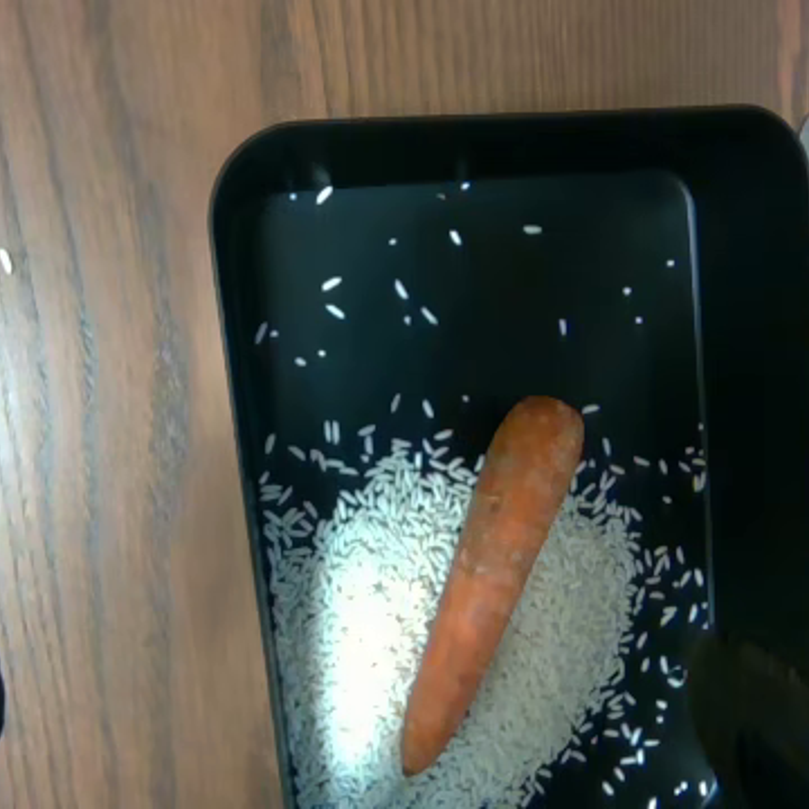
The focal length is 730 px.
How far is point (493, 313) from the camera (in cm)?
24.3
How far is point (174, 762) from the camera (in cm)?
23.2
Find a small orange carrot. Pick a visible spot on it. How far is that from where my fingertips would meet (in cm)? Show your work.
Where the fingertips would meet: pixel (330, 664), depth ≈ 9.5 cm
Small orange carrot: pixel (493, 574), depth ≈ 22.7 cm
Forward = object depth − fingertip depth = 22.7 − 9.5 = 13.2 cm
Right of the fingertips ≈ 4.9 cm
Down from the fingertips ≈ 1.8 cm
Distance = √(forward² + right² + down²) = √(13.2² + 4.9² + 1.8²) = 14.2 cm
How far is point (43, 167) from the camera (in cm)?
20.8
